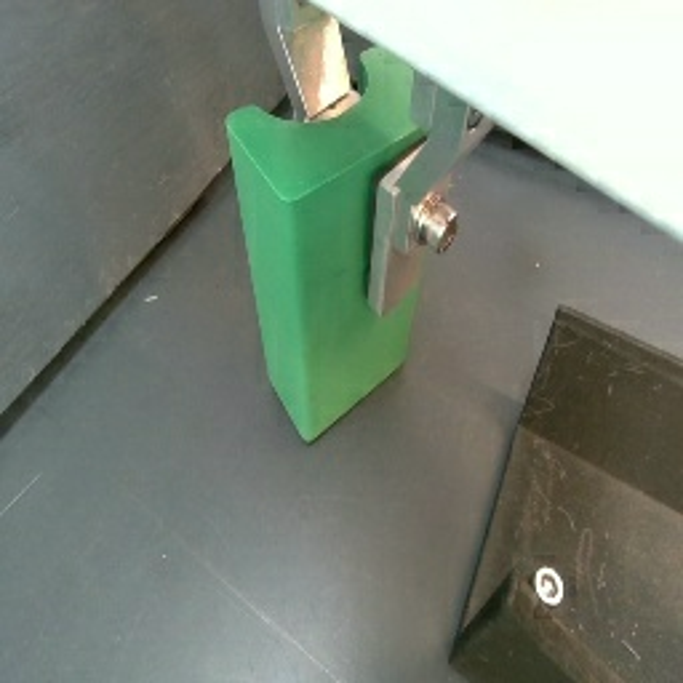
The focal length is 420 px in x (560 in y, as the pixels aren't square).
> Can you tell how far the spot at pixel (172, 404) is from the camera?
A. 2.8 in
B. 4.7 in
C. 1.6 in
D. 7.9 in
D.
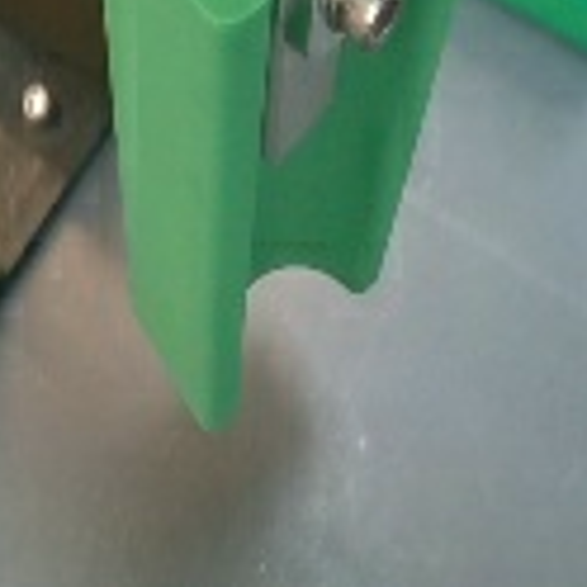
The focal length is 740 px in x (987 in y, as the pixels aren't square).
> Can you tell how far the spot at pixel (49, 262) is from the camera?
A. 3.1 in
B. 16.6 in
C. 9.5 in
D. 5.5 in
C.
